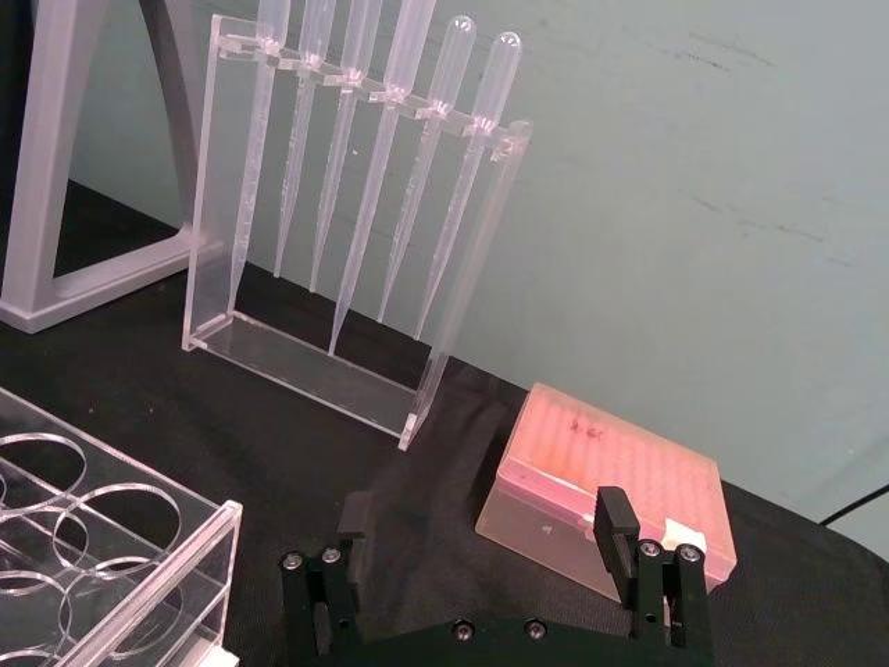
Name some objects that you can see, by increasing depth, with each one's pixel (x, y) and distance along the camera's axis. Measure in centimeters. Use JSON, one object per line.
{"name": "clear plastic pipette", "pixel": [504, 54], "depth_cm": 23.9}
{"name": "clear plastic pipette", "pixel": [459, 38], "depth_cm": 24.0}
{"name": "clear plastic pipette", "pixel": [363, 20], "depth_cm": 24.9}
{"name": "clear plastic pipette", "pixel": [313, 20], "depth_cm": 25.8}
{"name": "clear plastic pipette", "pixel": [389, 100], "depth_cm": 26.2}
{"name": "clear acrylic pipette stand", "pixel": [246, 59], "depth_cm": 26.5}
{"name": "pink pipette tip box", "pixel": [541, 502], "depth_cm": 27.1}
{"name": "clear plastic pipette", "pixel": [245, 202], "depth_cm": 31.1}
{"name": "clear acrylic tube rack", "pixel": [399, 203], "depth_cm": 72.5}

